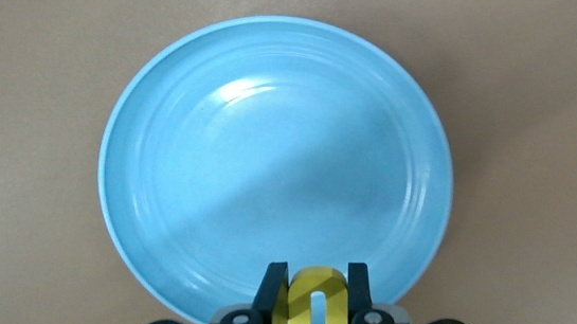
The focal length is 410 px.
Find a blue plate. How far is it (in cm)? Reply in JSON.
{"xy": [271, 140], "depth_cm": 24.2}
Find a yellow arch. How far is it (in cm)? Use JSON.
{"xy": [311, 280], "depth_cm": 15.1}
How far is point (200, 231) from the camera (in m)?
0.251
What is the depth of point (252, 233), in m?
0.254
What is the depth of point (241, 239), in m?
0.255
